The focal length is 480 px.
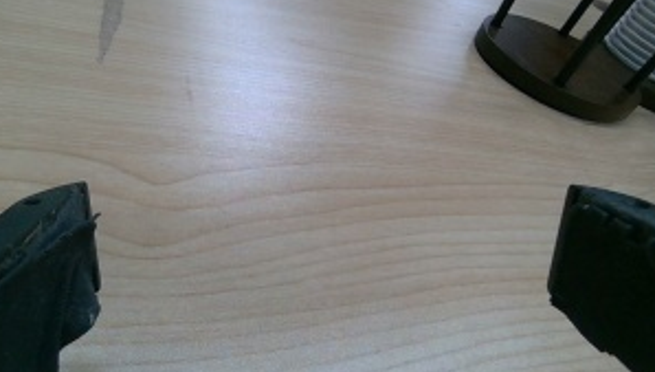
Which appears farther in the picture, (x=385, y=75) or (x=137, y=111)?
(x=385, y=75)

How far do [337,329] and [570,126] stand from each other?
214 mm

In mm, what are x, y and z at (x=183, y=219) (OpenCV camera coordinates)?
(-46, 10, 147)

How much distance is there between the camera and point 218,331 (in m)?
0.125

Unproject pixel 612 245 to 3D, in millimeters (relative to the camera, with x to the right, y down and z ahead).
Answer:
(44, 9, 80)

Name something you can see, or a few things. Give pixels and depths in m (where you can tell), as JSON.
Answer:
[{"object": "grey scuff", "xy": [108, 5], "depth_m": 0.218}, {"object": "holder", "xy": [565, 62]}]

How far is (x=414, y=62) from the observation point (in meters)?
0.280

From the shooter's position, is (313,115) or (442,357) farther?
(313,115)

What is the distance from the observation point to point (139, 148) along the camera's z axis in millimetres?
161

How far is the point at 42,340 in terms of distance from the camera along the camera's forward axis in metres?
0.066

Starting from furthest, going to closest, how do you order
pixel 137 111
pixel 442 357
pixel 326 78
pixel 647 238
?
1. pixel 326 78
2. pixel 137 111
3. pixel 442 357
4. pixel 647 238

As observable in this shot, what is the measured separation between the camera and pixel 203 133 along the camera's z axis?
0.584 feet

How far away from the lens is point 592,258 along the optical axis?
8.4cm

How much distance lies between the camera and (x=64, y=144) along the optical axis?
15.1 cm

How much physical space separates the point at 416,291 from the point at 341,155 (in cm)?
6.5

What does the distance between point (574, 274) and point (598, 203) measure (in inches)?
0.54

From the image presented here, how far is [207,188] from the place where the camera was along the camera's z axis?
0.522ft

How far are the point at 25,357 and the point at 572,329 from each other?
0.549 feet
